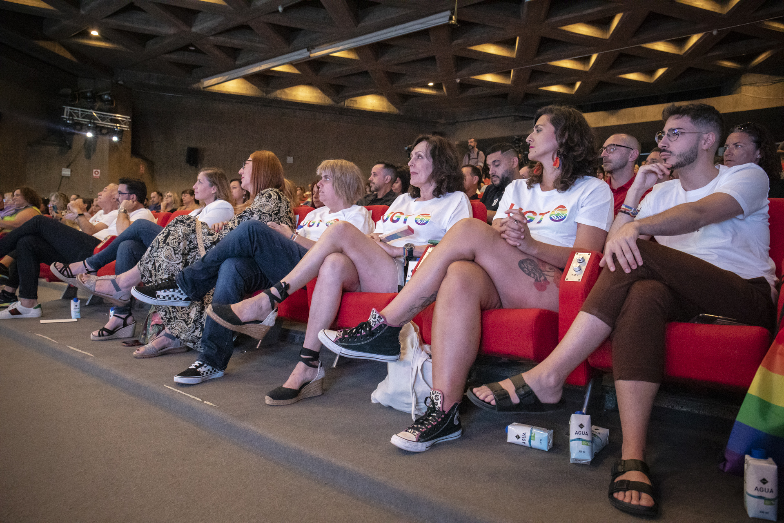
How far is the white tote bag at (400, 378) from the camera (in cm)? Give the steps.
Edge pixels: (411, 321), (373, 402)
Real size ≈ 29.5 cm
Size in the image = √((411 - 373)² + (402 - 321)²) = 89 px
Focal length ≈ 510 px
Depth = focal length · real size / size in the image = 510 · 29.5 / 89 = 169.0 cm
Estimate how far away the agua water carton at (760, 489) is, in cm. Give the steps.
Edge pixels: (761, 448), (760, 518)
Real size ≈ 14.3 cm
Size in the image = √((761 - 760)² + (518 - 448)²) = 70 px
Depth = focal length · real size / size in the image = 510 · 14.3 / 70 = 104.2 cm
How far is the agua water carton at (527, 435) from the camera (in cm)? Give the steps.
Edge pixels: (506, 431), (552, 441)
Real size ≈ 13.2 cm
Size in the image = √((552 - 506)² + (441 - 431)²) = 47 px
Depth = focal length · real size / size in the image = 510 · 13.2 / 47 = 143.2 cm
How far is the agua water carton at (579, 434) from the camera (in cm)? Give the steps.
Edge pixels: (580, 411), (581, 463)
Real size ≈ 13.5 cm
Size in the image = √((581 - 580)² + (463 - 411)²) = 52 px
Depth = focal length · real size / size in the image = 510 · 13.5 / 52 = 132.4 cm
